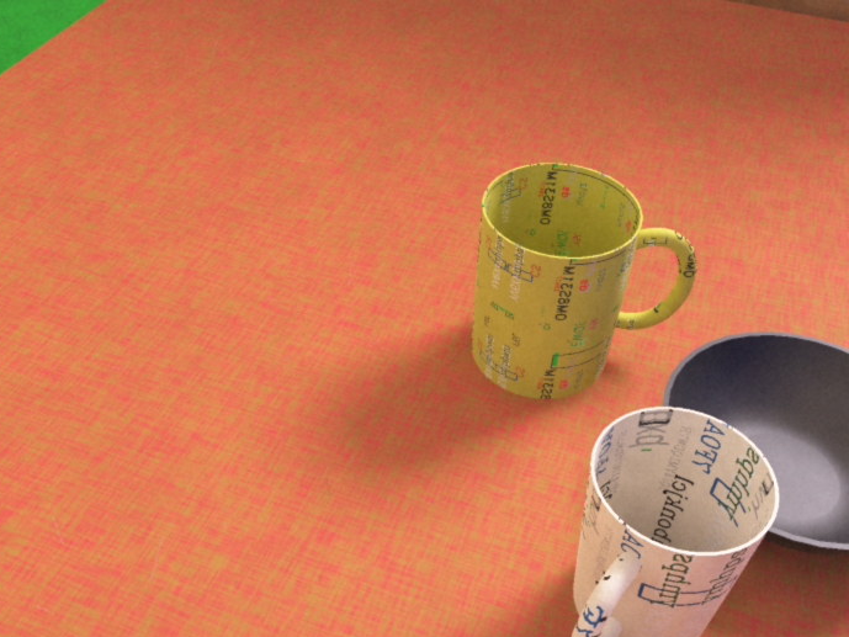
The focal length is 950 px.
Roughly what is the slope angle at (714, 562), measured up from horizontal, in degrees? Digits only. 87
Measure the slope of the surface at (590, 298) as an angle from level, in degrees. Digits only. 90
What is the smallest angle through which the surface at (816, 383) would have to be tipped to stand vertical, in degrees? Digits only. 39
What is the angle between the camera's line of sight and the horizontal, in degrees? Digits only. 43
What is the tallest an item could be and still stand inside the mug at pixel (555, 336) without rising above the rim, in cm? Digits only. 10.3
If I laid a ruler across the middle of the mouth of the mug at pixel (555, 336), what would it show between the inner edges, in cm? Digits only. 8.3
